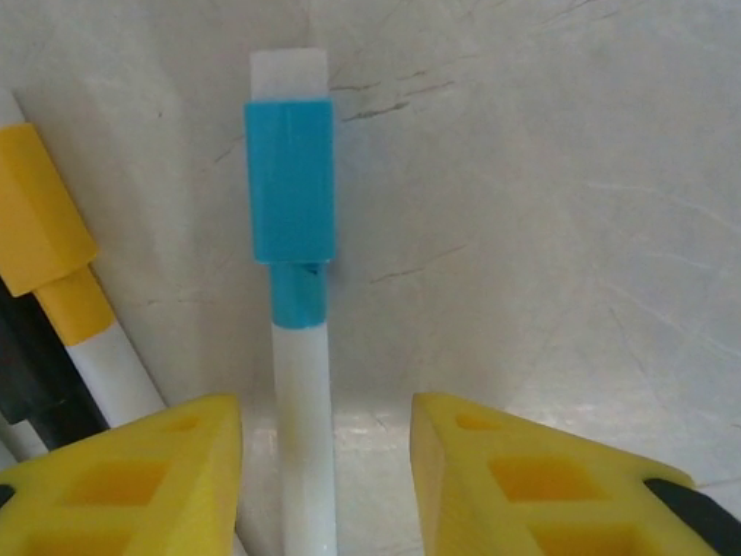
Prompt: I'm trying to aim at the white pen @ (304, 439) — tell me the sideways and up/down shift.
Response: 0.004 m to the left, then 0.002 m down

Prompt: Give the straight-line distance between the blue cap @ (291, 180) and the tool tip.
Response: 0.042 m

Prompt: What's the depth to the white pen @ (304, 439)?
Response: 0.093 m

